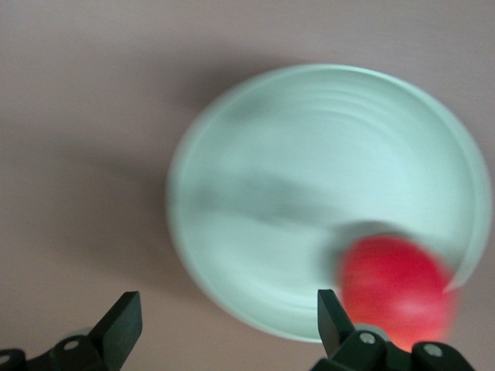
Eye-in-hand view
- In the wrist image, what vertical offset does the green plate at x=315, y=158 have from the end effector's pointing axis? A rough figure will do. Spell it out.
- seven centimetres up
- which way to nudge the arm for the green plate at x=315, y=158, left or right
- right
- what's the forward distance to the green plate at x=315, y=158 from the fingertips along the gripper's pointing direction
A rough figure will do. Spell it out.
- seven centimetres
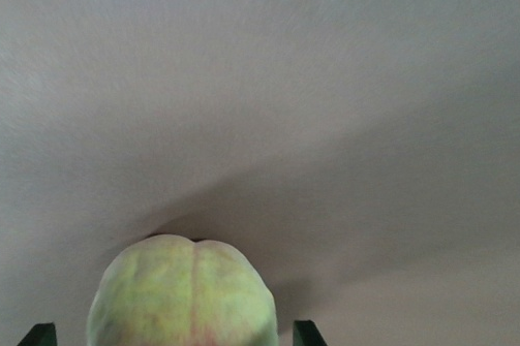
- In the wrist image, what vertical offset does the peach at x=182, y=325 have from the end effector's pointing axis? A rough figure will do. Spell it out.
- two centimetres up
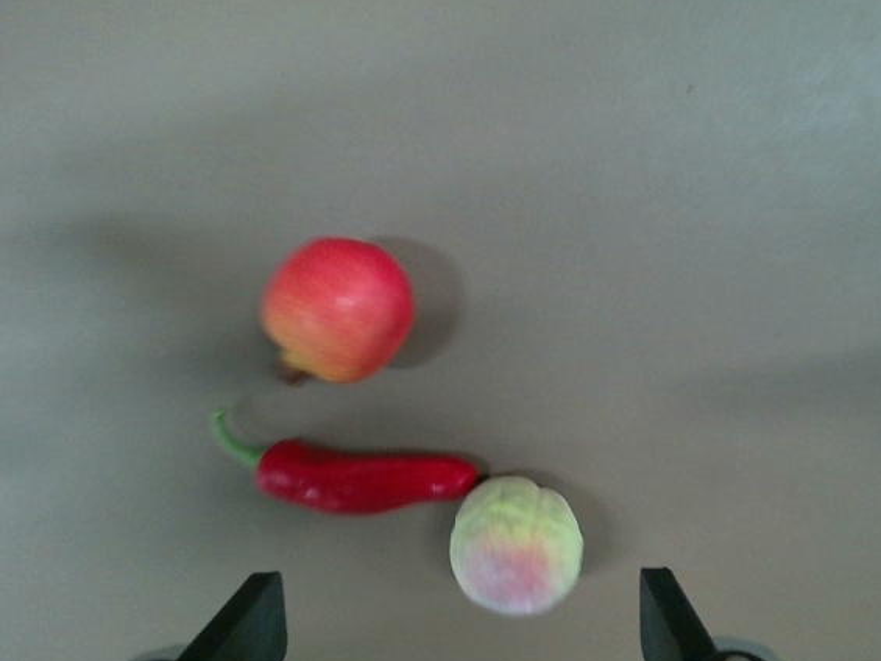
- In the wrist image, what vertical offset does the red apple at x=337, y=312 have from the end effector's pointing axis? A rough figure will do. Spell it out.
- seven centimetres up
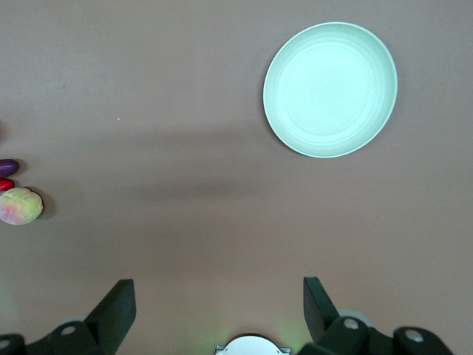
- In the wrist image, what vertical offset does the green plate at x=330, y=89 have from the end effector's pointing axis? A rough figure will do. Spell it out.
- eighteen centimetres up
